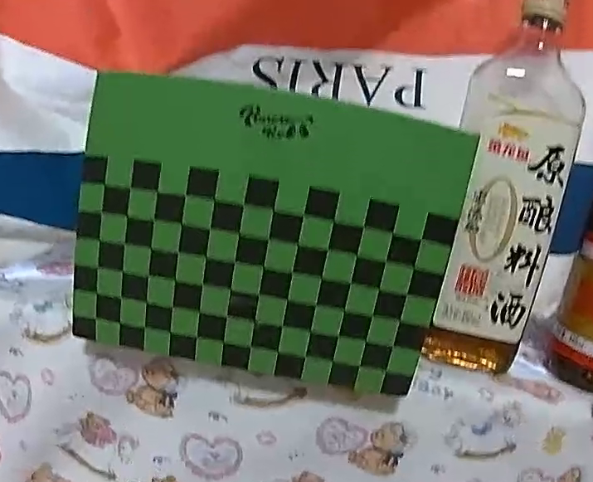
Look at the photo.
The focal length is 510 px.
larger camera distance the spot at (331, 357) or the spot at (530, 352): spot at (530, 352)
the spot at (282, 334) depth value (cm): 23
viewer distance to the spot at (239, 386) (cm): 26
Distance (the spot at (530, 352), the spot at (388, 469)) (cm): 14
